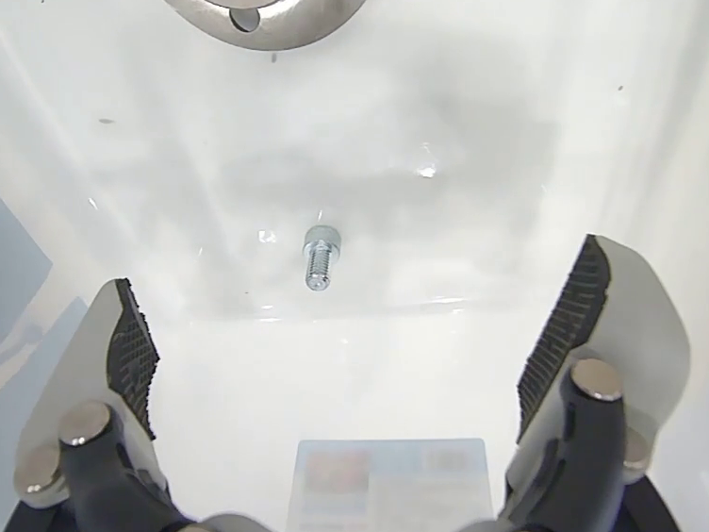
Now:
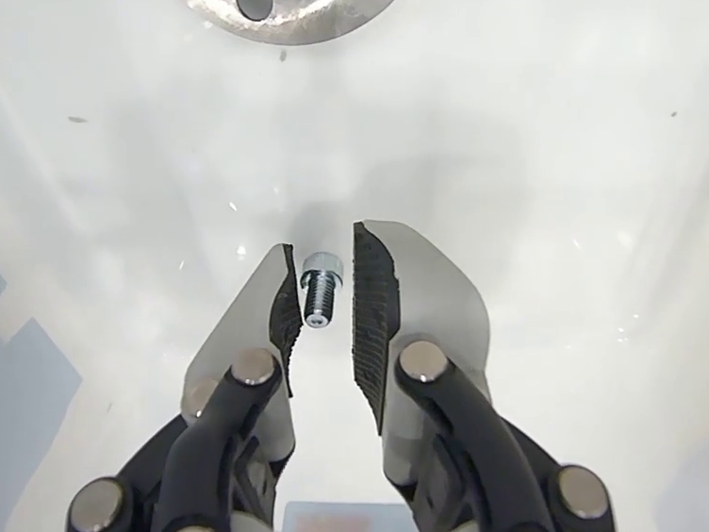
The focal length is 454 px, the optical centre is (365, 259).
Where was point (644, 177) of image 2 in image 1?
[601, 146]
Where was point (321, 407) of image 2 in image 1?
[333, 367]
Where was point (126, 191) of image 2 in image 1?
[151, 181]
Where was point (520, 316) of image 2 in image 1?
[504, 277]
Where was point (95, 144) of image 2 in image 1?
[123, 142]
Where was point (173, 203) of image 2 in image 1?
[191, 189]
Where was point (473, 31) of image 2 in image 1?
[433, 27]
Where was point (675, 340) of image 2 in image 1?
hidden
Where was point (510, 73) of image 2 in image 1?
[469, 60]
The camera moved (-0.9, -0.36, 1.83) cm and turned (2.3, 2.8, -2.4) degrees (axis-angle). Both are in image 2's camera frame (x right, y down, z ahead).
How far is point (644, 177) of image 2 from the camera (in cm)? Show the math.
Same point in image 1: (601, 146)
Lens distortion: too large to triangulate
Estimated depth ≈ 11.3 cm
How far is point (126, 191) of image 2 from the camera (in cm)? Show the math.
Same point in image 1: (151, 181)
Lens distortion: small
With the camera's turn undone = (151, 181) rotated by (-2.3, -2.8, 2.4) degrees = (128, 188)
Shift in y = 188 - 191 = -3 px, too small to triangulate
Estimated depth ≈ 12.2 cm
